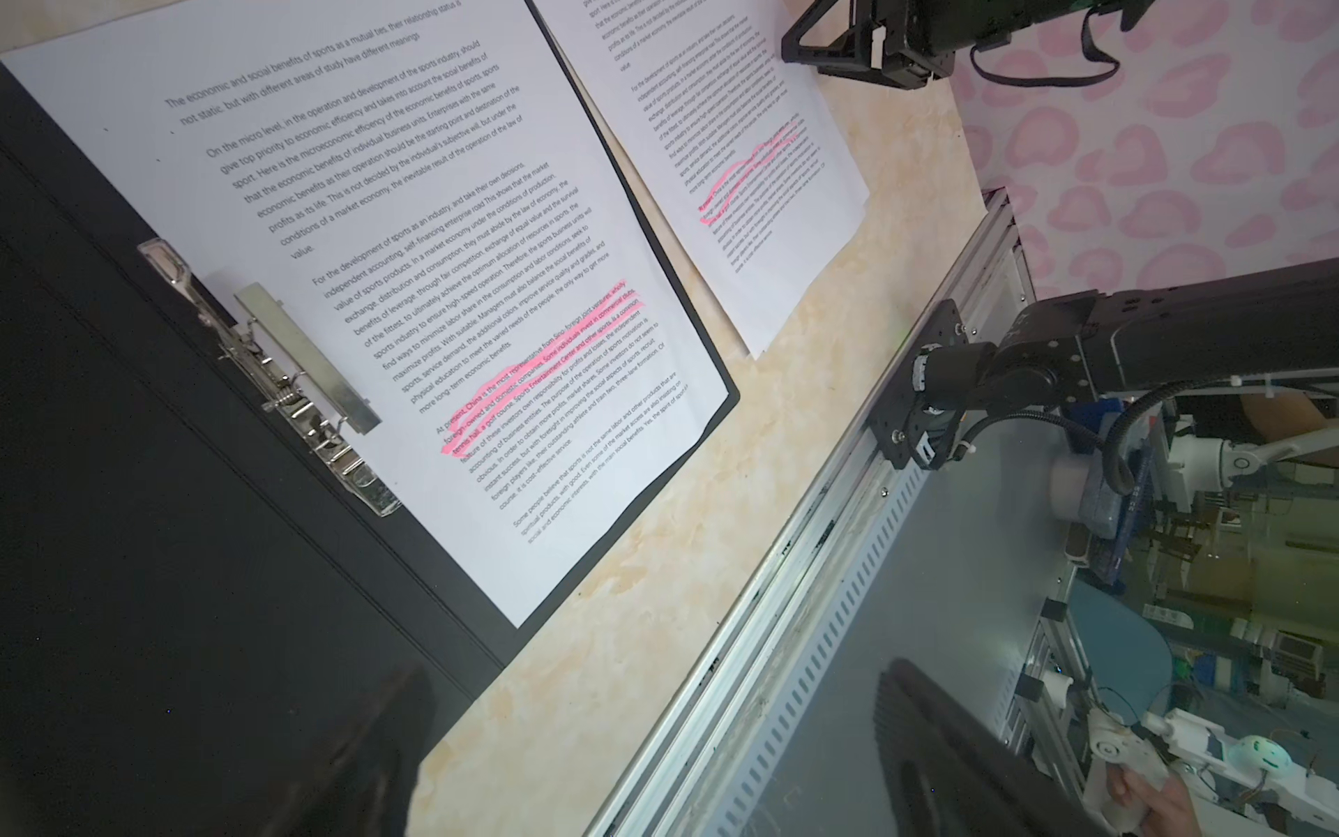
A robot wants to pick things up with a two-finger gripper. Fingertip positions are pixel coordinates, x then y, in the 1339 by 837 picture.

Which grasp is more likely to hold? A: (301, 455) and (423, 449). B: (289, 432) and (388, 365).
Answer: B

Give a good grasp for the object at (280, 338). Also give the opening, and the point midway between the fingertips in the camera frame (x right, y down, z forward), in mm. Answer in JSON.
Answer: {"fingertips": [[273, 393], [347, 343]], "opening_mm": 35, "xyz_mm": [-153, -21, 210]}

